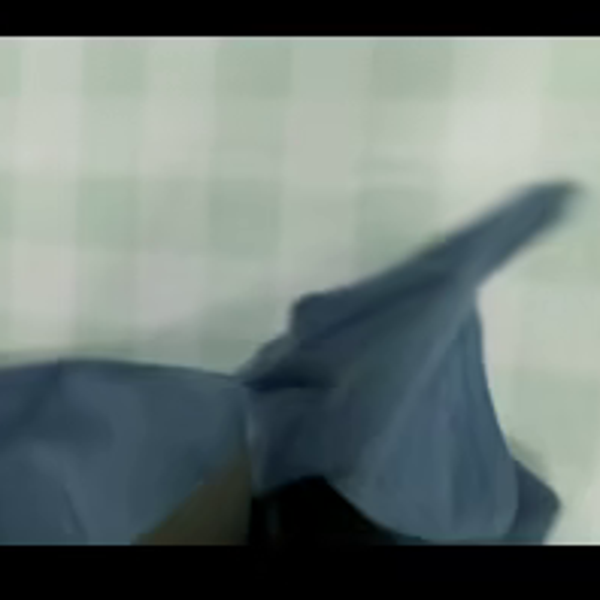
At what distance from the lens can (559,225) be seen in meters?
0.330

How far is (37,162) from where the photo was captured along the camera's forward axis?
0.404m

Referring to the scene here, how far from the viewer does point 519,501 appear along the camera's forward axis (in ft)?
1.102

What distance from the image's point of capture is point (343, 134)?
35.6 cm

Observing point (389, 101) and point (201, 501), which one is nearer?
point (201, 501)

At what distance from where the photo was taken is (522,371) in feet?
1.104

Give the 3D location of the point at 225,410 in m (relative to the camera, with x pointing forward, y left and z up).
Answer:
(0.360, 0.039, -0.058)

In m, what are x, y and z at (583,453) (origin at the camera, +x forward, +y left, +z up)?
(0.330, -0.131, -0.071)

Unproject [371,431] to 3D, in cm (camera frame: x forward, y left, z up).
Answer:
(34.0, -3.5, -6.5)

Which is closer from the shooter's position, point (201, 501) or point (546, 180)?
point (201, 501)

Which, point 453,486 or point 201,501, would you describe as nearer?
point 201,501

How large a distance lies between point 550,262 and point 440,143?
0.250 feet

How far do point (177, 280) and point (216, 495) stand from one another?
0.799 ft

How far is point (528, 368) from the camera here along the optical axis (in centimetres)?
33.6

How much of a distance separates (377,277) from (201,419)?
117mm

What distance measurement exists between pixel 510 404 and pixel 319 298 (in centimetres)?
10.6

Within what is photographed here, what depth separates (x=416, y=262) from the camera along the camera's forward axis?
0.346m

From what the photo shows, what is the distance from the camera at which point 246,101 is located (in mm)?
369

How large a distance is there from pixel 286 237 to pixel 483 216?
98mm

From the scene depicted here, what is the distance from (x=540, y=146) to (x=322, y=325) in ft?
0.434

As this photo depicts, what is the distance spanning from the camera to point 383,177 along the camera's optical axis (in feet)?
1.152
